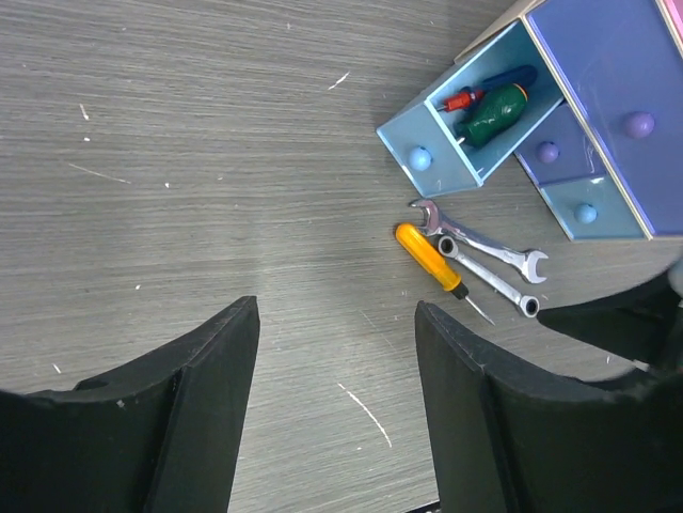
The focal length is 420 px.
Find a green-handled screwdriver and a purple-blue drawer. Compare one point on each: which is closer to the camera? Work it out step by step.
Green-handled screwdriver: at (498, 111), depth ≈ 34.9 cm
Purple-blue drawer: at (613, 50), depth ≈ 28.4 cm
Compare the depths: 28.4 < 34.9
Answer: purple-blue drawer
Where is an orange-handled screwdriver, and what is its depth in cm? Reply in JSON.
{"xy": [409, 235], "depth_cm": 35.1}
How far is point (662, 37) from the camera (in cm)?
25.9
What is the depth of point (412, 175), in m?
0.360
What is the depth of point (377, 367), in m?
0.356
